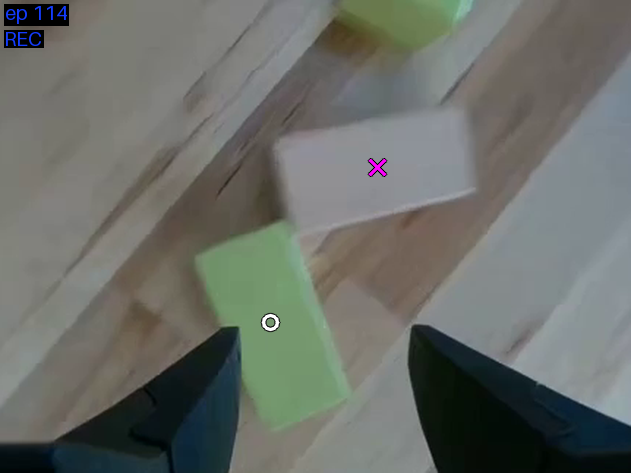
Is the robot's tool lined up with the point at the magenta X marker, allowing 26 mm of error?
no
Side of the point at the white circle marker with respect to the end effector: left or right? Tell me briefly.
Left, I think.
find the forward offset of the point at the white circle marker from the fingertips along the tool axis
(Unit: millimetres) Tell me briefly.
43 mm along the approach axis.
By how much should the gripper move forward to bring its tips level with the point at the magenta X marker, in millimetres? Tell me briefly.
Estimated 61 mm.
